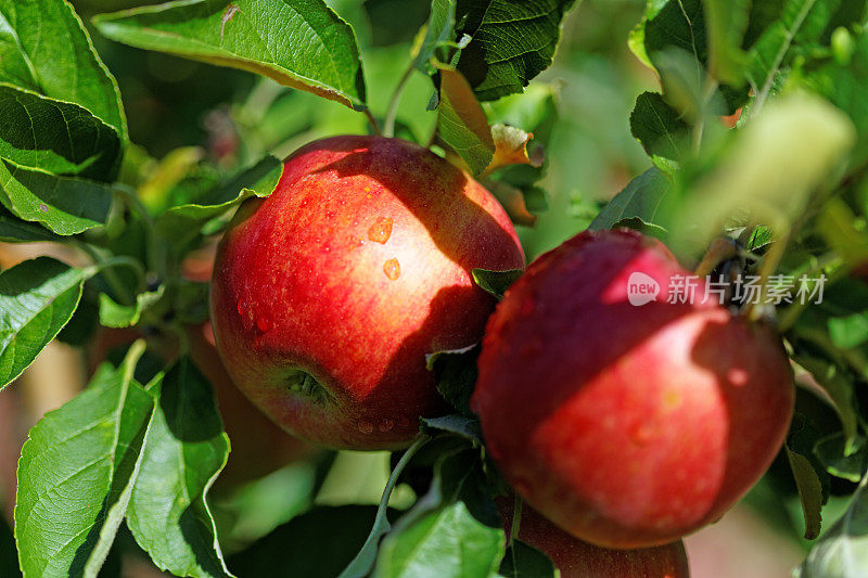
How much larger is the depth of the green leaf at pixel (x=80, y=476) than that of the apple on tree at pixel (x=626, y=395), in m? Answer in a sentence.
Subtracting the depth of the apple on tree at pixel (x=626, y=395) from that of the green leaf at pixel (x=80, y=476) gives 0.073 meters.
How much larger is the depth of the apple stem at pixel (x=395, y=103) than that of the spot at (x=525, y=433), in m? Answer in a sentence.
Subtracting the depth of the spot at (x=525, y=433) from that of the apple stem at pixel (x=395, y=103) gives 0.085 meters.
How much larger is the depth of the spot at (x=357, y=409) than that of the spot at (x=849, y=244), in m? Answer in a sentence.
Subtracting the depth of the spot at (x=849, y=244) from that of the spot at (x=357, y=409) gives 0.060 meters.
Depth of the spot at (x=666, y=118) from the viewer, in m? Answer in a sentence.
The camera sees the spot at (x=666, y=118) at a depth of 0.301 meters.
